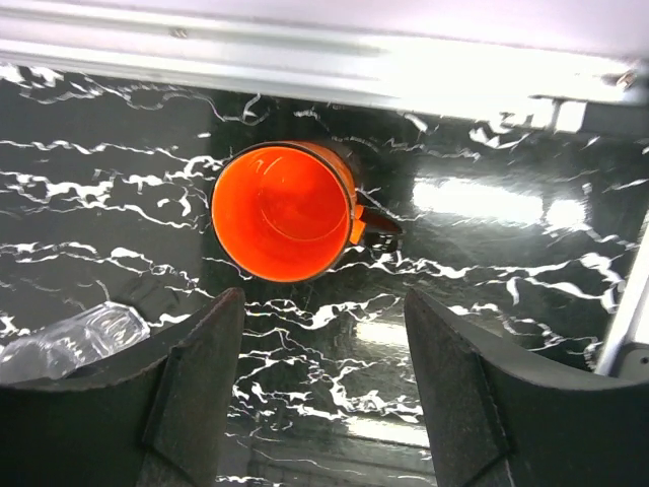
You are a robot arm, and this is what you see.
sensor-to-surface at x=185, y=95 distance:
314mm
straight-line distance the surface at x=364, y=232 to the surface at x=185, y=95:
187mm
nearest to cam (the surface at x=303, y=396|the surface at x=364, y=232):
the surface at x=364, y=232
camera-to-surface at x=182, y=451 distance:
87mm
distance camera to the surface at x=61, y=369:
334mm
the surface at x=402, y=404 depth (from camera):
363mm
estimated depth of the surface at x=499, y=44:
274mm
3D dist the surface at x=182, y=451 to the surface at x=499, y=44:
305mm
